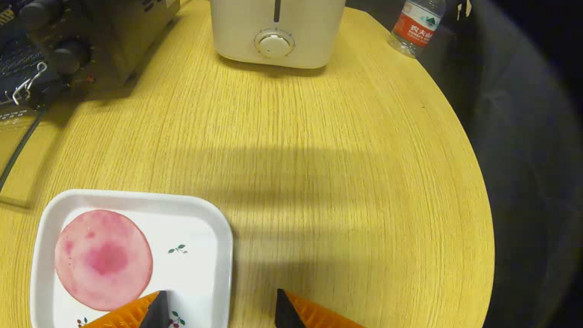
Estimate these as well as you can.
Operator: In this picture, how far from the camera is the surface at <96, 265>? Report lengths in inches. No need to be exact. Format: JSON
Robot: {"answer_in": 4}
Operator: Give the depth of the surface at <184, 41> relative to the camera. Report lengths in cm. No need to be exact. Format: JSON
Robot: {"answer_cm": 27}
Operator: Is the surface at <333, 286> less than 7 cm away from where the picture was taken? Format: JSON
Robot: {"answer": false}
